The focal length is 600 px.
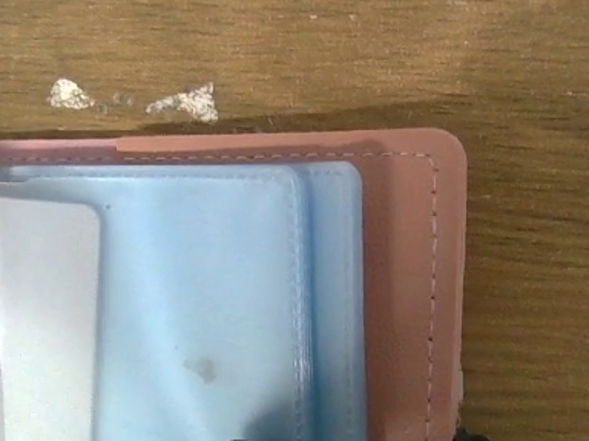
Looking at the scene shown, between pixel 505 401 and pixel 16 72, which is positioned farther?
pixel 16 72

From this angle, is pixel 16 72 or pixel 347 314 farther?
pixel 16 72

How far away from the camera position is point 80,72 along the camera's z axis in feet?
0.37

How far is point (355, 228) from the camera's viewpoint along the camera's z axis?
0.09 metres

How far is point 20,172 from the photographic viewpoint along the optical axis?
112 millimetres

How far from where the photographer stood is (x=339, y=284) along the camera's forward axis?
0.09 m

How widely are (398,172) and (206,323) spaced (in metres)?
0.04

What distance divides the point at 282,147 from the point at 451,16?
33 mm

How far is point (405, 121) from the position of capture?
0.10 meters

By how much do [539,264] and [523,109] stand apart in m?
0.02

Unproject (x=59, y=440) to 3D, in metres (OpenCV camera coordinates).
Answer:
(-0.040, 0.038, 0.105)

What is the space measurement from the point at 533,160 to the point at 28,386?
0.301 feet

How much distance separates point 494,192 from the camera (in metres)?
0.09

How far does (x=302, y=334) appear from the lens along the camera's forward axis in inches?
3.57

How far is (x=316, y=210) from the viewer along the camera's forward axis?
0.298ft

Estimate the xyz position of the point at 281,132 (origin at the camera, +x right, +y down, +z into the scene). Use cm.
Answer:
(-0.2, -1.4, 10.1)

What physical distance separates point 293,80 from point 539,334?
0.185ft

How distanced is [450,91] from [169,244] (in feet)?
0.16

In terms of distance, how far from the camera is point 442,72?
0.09 m

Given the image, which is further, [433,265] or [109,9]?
[109,9]

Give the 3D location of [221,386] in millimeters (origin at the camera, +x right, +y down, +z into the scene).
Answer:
(-11, 26, 95)
